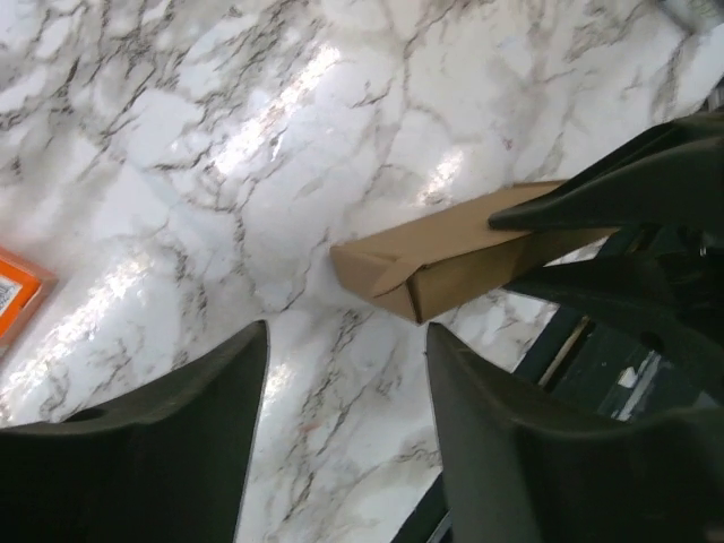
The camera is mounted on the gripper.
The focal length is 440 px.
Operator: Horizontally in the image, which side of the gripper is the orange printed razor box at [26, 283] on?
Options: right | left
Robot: left
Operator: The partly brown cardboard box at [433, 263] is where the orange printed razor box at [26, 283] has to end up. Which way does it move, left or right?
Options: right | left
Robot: right
